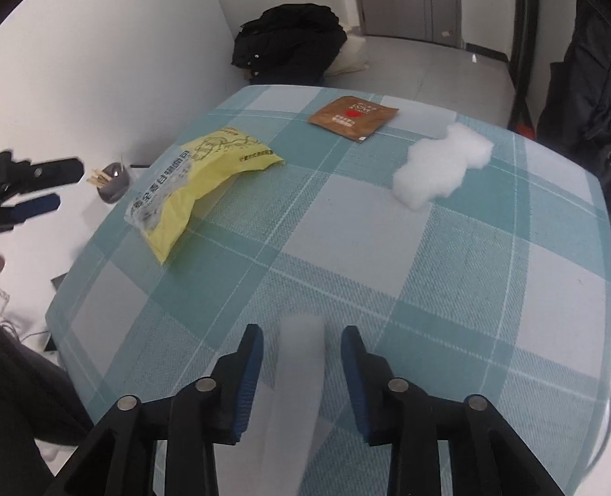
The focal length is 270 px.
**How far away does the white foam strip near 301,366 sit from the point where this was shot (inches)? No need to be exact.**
Somewhere near 5 inches.

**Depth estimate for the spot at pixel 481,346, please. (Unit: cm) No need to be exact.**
About 11 centimeters.

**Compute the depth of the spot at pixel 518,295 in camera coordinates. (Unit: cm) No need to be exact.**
Its depth is about 11 centimeters.

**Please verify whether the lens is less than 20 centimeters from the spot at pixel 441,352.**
yes

